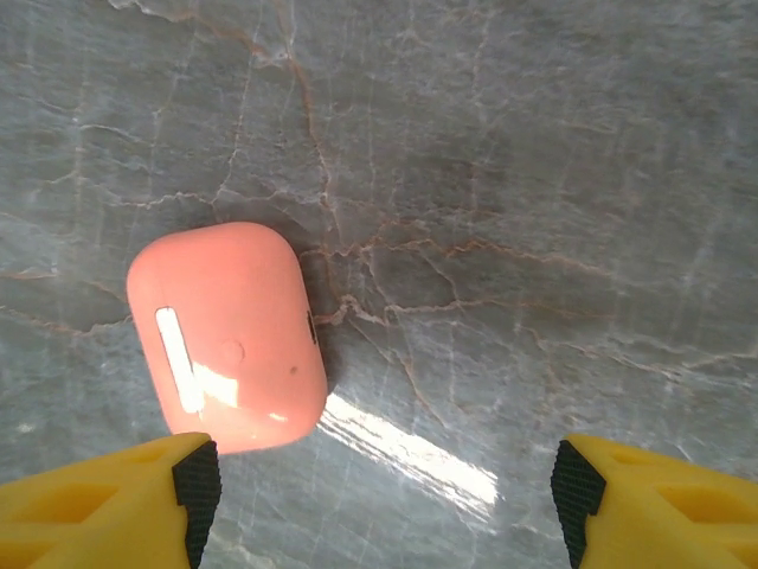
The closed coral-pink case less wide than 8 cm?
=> yep
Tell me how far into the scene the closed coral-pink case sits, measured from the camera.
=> 11.1 cm
